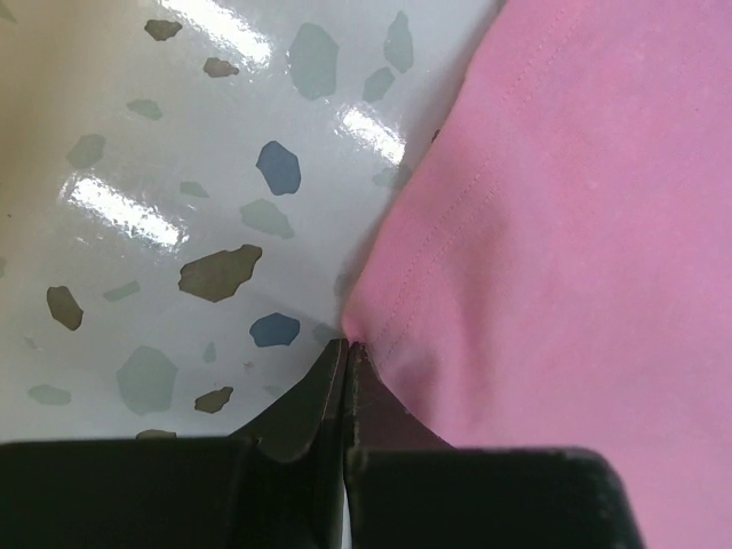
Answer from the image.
Who is nearer to the camera, point (x=528, y=350) or point (x=104, y=254)?
Point (x=104, y=254).
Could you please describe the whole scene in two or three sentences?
A pink cloth with a stitched hem lies on a glossy, pale surface with a terrazzo-like pattern of grey-green, blue and brown flecks. The dark jaws of a gripper come in from the bottom of the view, with their tips at the edge of the cloth. Bright reflections of light shine on the patterned surface.
What's the length of the vector from point (x=104, y=254) to point (x=455, y=72)? A rough figure will do. Don't use digits.
Twelve centimetres.
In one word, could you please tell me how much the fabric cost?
Unknown
In the actual world, point (x=275, y=280) is how far from the pink cloth at (x=572, y=229)? A rough figure will do. Don't use digits.
Ten centimetres.
How far is the pink cloth at (x=572, y=229) from where the picture was taken? A rough figure will do. Don't use digits.
Fifteen centimetres.
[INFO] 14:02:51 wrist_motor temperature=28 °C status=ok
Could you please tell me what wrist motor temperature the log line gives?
28 °C
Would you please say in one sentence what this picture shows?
The picture shows a dark gripper with its tips at the hemmed edge of a pink cloth on a shiny, speckled surface.
